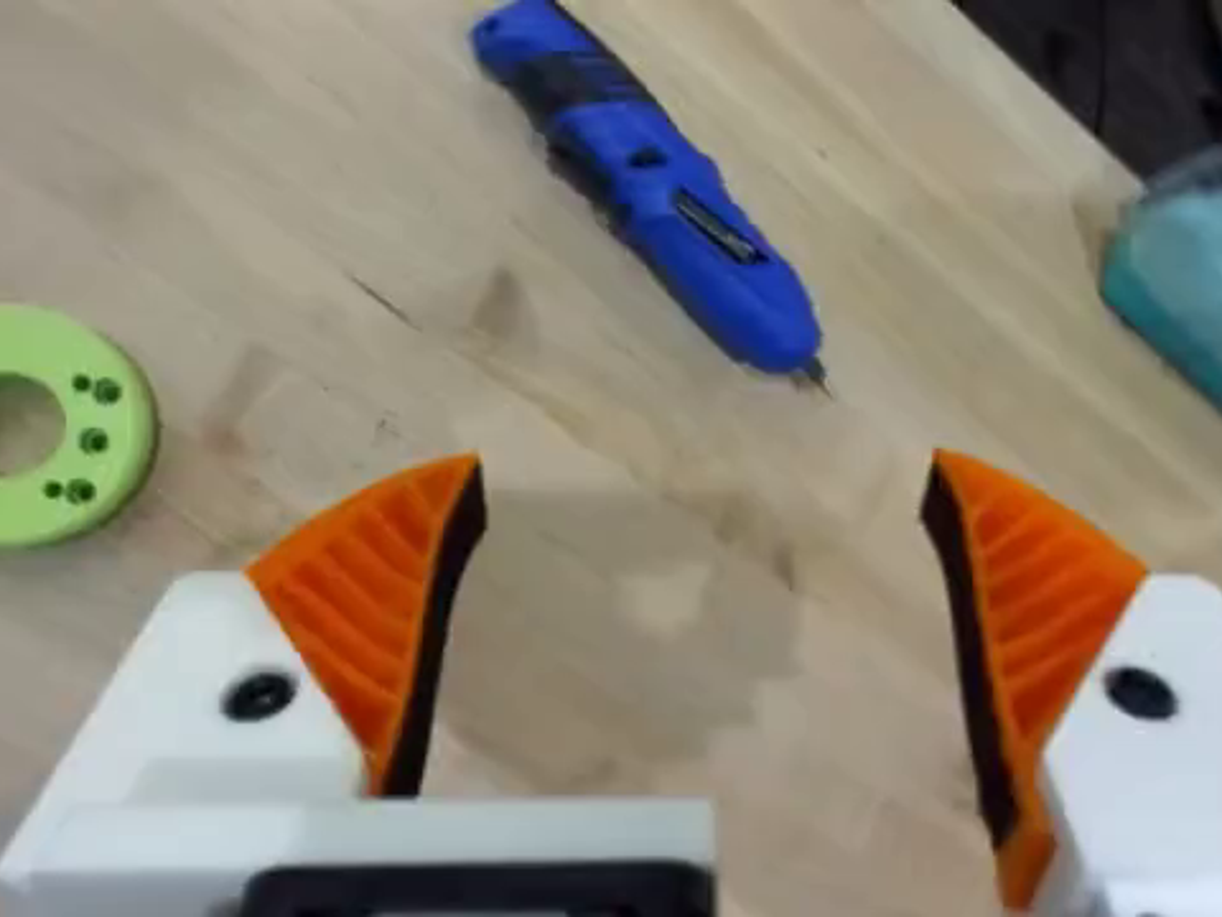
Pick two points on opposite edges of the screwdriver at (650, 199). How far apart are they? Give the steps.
Physical size ≈ 5.4 cm
Endpoints: (615, 232), (704, 152)
Size in the image = √((704 − 615)² + (232 − 152)²) = 120 px
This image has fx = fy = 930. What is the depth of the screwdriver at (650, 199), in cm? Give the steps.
Distance = focal length × physical size / size in the image = 930 × 5.4 / 120 = 41.9 cm
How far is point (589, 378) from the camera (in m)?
0.432
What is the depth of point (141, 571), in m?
0.371
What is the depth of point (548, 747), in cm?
41.5
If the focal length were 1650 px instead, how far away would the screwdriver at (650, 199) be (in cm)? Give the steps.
Distance = focal length × physical size / size in the image = 1650 × 5.4 / 120 = 74.2 cm
